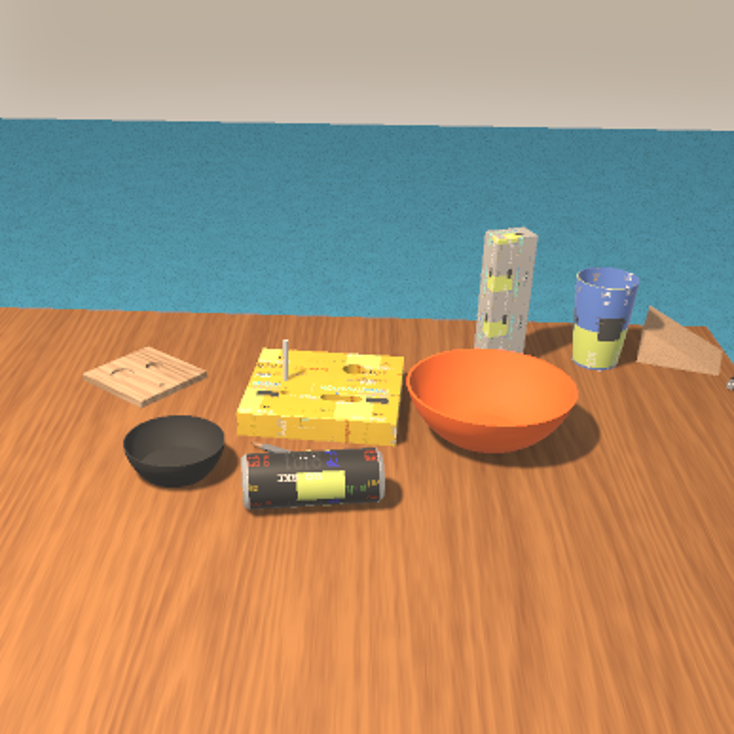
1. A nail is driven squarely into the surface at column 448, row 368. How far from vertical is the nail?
65°
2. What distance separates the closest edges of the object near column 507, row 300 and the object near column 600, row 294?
5.8 centimetres
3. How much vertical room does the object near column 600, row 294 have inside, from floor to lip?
10.4 centimetres
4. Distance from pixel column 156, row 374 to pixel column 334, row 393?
22.8 centimetres
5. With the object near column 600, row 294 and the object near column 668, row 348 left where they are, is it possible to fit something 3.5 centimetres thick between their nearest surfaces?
no
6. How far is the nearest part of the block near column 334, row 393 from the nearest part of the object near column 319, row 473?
7.5 centimetres
